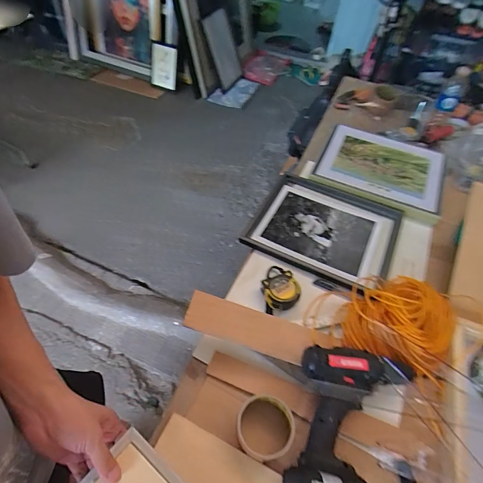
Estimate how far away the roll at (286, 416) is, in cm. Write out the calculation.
Edge pixels: (265, 395), (265, 463)
True size ≈ 10.2 cm
Size in the image = 463 − 395 = 68 px
Focal length ≈ 320 px
Distance = focal length × true size ÷ size in the image = 320 × 10.2 ÷ 68 = 48.0 cm
